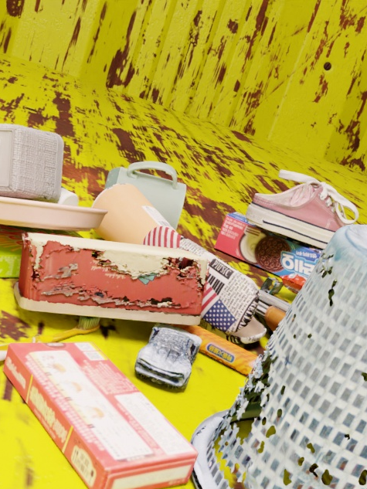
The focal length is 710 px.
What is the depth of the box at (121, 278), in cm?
65.8
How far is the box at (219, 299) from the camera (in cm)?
75.1
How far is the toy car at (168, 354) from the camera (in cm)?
63.0
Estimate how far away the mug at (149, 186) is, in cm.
96.3
